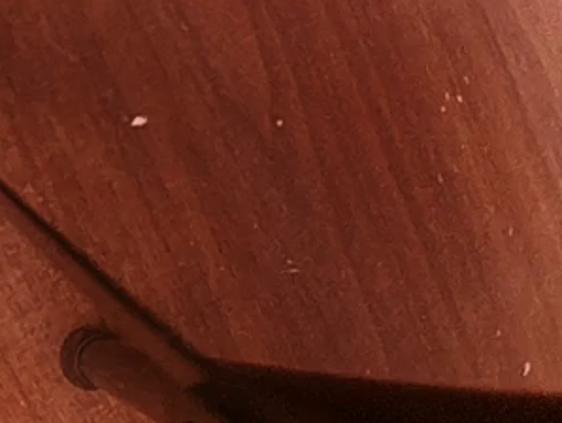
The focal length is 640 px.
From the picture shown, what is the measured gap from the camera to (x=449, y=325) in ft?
0.879

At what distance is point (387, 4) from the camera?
261 millimetres

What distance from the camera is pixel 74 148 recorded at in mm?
186

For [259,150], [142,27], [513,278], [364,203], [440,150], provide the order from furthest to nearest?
[513,278] > [440,150] > [364,203] > [259,150] > [142,27]

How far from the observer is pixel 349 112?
24.5cm

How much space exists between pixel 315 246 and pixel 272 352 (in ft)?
0.134

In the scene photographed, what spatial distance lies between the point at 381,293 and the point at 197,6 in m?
0.128

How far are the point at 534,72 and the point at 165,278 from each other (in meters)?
0.226

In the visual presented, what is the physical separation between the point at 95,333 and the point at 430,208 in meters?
0.147

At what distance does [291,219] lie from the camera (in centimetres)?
22.7

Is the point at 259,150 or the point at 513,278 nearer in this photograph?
the point at 259,150

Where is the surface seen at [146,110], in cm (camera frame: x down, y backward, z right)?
(-3.2, -20.0, -4.3)

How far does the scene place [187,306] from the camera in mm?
204

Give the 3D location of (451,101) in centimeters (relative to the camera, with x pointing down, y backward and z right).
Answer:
(-4.7, -27.8, 7.7)

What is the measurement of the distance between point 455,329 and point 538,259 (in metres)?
0.069

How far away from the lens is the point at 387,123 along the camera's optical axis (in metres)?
0.255

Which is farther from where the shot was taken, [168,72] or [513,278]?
[513,278]

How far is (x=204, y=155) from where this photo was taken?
210 mm

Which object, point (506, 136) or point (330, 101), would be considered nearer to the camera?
point (330, 101)

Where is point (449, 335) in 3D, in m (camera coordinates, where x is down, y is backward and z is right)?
(0.054, -0.268, 0.073)

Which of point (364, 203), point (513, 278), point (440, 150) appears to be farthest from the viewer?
point (513, 278)

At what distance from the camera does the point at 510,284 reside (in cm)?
29.2

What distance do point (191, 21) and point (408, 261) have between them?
12.7 cm
